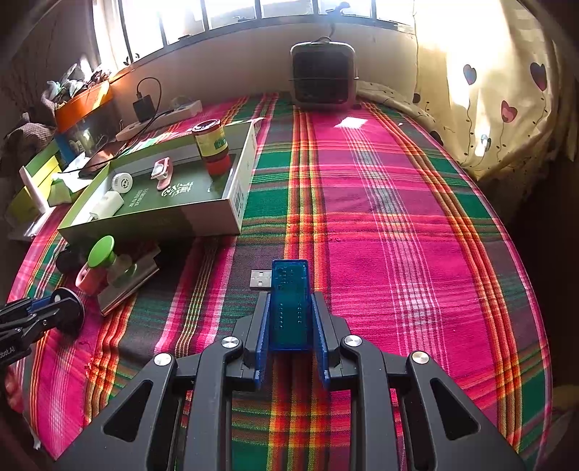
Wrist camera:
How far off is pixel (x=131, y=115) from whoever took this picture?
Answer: 0.518 meters.
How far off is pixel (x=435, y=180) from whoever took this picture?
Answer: 0.197 meters.
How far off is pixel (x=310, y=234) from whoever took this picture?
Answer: 0.163 meters.
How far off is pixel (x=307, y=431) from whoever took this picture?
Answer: 0.082 meters.
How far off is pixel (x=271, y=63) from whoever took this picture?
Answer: 0.423 meters.
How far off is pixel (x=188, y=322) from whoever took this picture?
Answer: 0.127 meters.
